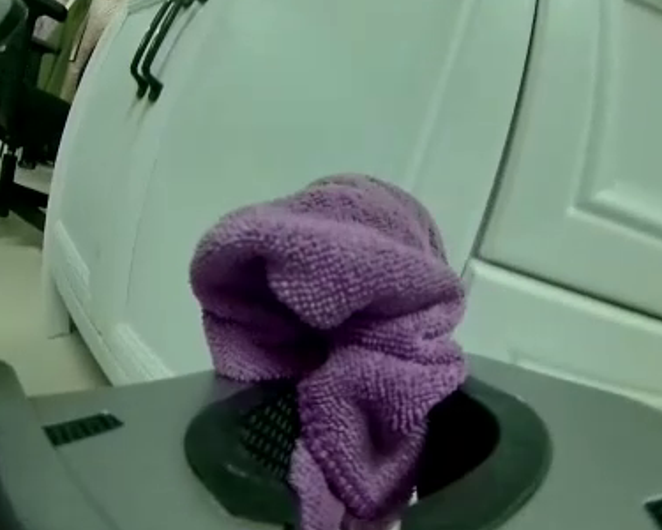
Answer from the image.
Q1. The point at (x=405, y=41) — depth in inches? Tell me briefly.
A1. Maybe 4.1 inches.

Q2. Quick one: depth of the point at (x=523, y=136) in inches? Tell me briefly.
A2. It's roughly 3.3 inches from the lens.

Q3. Of the point at (x=135, y=274) and the point at (x=594, y=205), which sits deeper in the scene? Tell me briefly.
A3. The point at (x=135, y=274), it's more distant.

Q4. What distance separates the point at (x=398, y=27) from the camera in inches? Tell me briefly.
A4. The camera is 4.1 inches from the point at (x=398, y=27).

Q5. Tell me the distance from the camera to the point at (x=443, y=212). Answer in inches. Tell me briefly.
A5. Estimated at 4.1 inches.

Q6. Determine whether the point at (x=348, y=166) is positioned at a distance of less than 4 inches from the camera.
A6. No.

